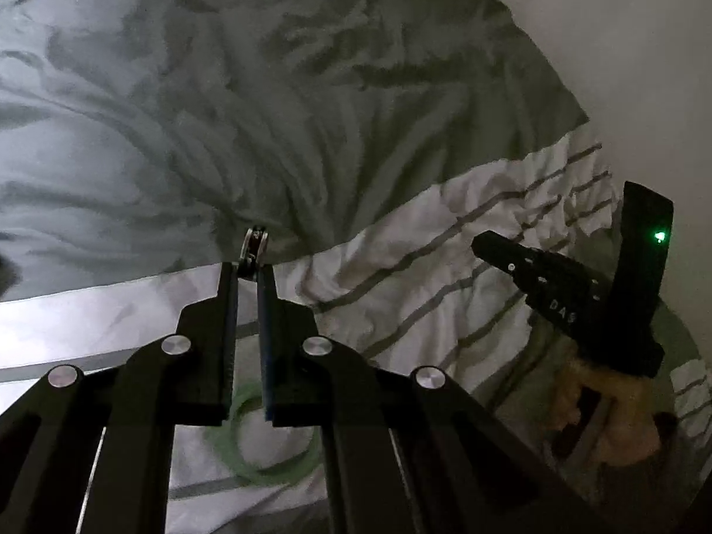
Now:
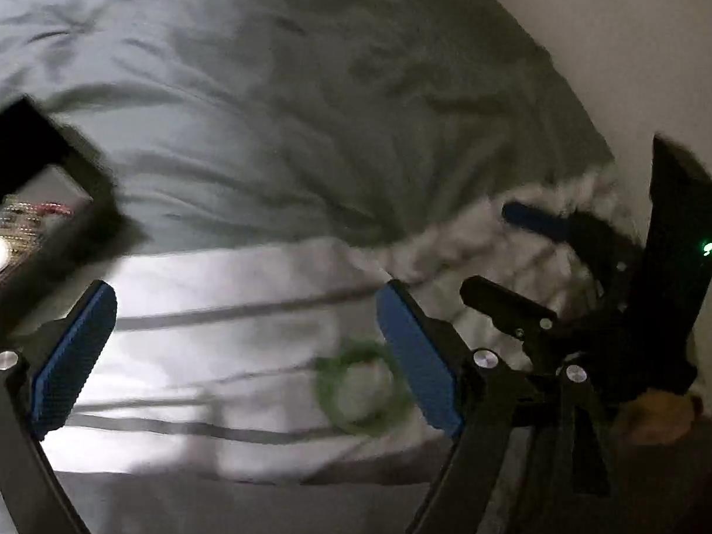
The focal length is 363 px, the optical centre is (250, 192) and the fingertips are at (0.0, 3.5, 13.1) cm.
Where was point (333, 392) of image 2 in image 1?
[237, 437]
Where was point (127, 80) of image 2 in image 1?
out of view
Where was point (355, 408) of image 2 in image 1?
[264, 453]
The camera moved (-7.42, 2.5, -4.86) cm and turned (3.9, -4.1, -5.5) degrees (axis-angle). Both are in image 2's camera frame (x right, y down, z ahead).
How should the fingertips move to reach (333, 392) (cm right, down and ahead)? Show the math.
In image 1: (237, 437)
Lens distortion: too large to triangulate
Depth ~ 23.0 cm
Right of the camera ~ 6.1 cm
Down from the camera ~ 14.5 cm
Offset = (right, down, depth) - fingertips = (6.1, 14.5, 23.0) - (0.0, 3.5, 13.1) = (6.1, 11.0, 9.9) cm
Would the fingertips close on that exact spot? no
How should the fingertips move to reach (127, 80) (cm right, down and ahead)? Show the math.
In image 1: out of view, so can't triangulate
Depth ~ 31.8 cm
Right of the camera ~ -11.6 cm
Down from the camera ~ -10.6 cm
Offset = (right, down, depth) - fingertips = (-11.6, -10.6, 31.8) - (0.0, 3.5, 13.1) = (-11.6, -14.1, 18.7) cm
Would the fingertips close on that exact spot? no
